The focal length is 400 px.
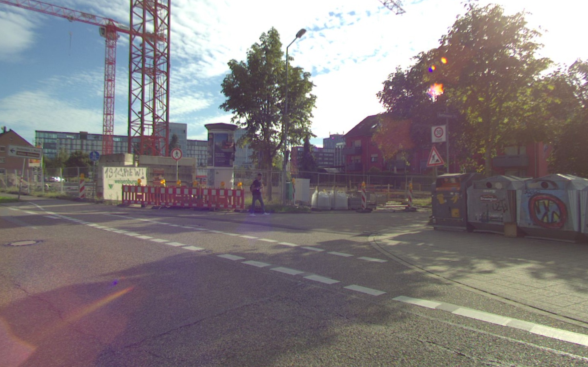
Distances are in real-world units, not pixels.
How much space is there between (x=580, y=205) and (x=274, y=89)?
15733mm

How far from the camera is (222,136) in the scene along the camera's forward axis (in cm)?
1994

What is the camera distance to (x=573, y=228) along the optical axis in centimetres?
985

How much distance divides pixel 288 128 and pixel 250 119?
306 centimetres

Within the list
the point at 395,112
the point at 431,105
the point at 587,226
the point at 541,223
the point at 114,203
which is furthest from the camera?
the point at 395,112

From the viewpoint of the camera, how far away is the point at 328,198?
73.1 feet

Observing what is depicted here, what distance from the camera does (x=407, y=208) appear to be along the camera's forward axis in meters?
23.8

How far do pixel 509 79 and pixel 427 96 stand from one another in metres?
12.9

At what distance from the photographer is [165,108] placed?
1082 inches

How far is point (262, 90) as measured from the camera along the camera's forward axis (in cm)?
1924

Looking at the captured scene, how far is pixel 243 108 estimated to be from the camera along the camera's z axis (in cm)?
1960

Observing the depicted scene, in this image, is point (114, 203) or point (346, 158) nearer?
point (114, 203)

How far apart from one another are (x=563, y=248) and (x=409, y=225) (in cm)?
601

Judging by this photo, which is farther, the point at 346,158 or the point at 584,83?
the point at 346,158

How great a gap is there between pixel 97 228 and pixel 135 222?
5.22 feet

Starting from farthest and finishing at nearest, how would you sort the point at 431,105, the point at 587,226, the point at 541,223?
the point at 431,105 > the point at 541,223 > the point at 587,226

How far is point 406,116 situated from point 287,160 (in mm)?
12157

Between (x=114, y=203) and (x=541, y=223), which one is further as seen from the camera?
(x=114, y=203)

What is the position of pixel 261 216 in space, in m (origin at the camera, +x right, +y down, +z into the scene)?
(-1.32, 1.27, 16.30)

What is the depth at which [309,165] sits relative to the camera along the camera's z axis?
5906 cm

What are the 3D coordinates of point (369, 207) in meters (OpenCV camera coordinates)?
(4.29, 1.31, 23.14)

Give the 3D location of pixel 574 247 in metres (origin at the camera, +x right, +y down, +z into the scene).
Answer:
(6.10, 1.33, 9.03)

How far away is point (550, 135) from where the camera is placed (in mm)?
13314
